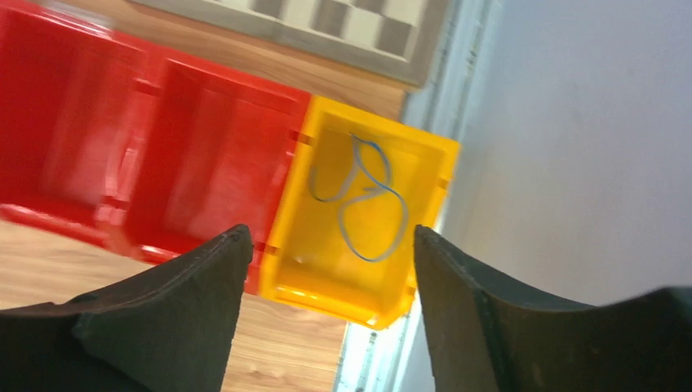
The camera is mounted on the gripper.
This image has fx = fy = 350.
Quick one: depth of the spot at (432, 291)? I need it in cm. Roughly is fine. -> 12cm.
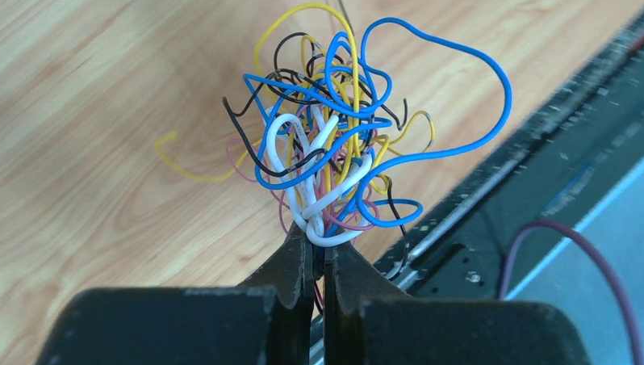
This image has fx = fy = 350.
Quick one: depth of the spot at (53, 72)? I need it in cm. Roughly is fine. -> 18cm.
